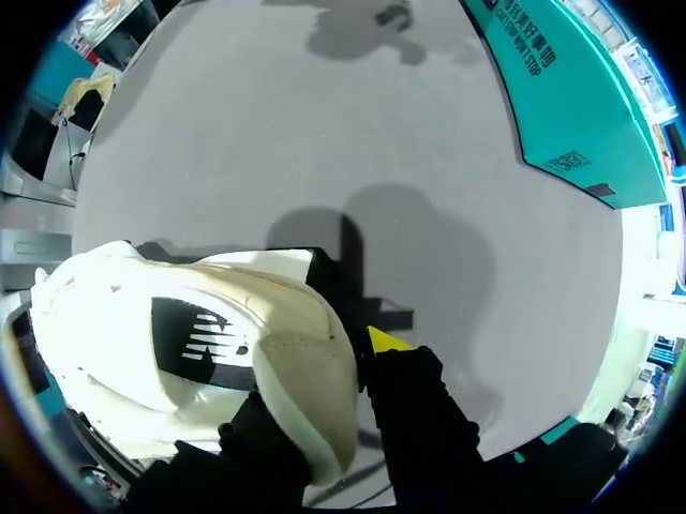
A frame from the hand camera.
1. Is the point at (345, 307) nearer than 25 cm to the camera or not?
yes
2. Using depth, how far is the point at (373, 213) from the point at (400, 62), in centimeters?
16.2 cm
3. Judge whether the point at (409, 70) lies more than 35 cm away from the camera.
no
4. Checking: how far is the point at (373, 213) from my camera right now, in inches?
6.4 in
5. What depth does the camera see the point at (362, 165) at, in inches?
6.4 in
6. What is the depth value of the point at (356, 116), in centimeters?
16.4 cm
